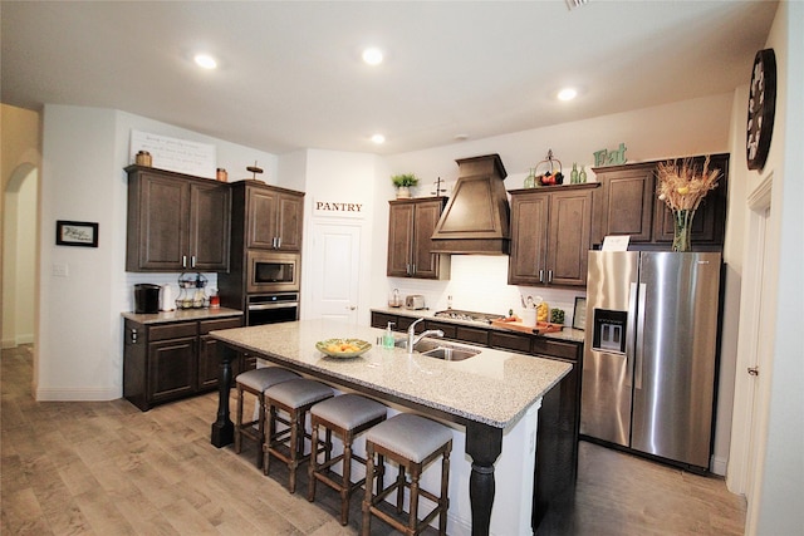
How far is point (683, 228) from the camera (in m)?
2.873
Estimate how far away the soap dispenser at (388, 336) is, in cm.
264.6
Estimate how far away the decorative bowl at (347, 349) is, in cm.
230.3
